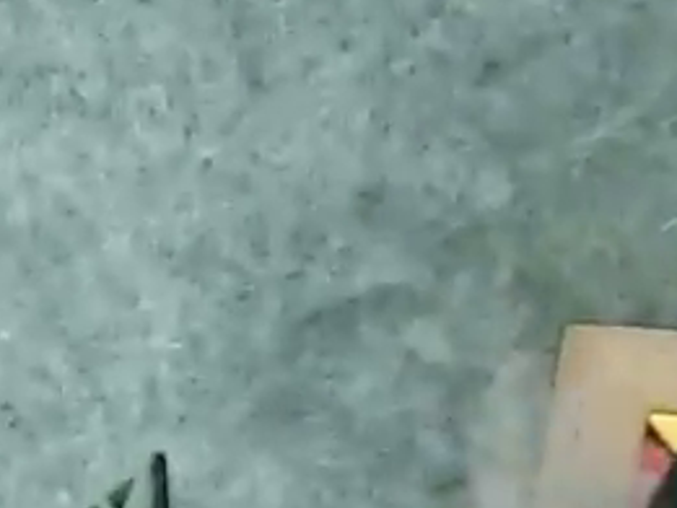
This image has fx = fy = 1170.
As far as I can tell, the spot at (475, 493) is 15.9 centimetres from the camera.
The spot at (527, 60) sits 15.3 centimetres from the camera.
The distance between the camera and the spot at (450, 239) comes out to 15.4 centimetres.
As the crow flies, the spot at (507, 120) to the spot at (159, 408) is 5.8 centimetres.
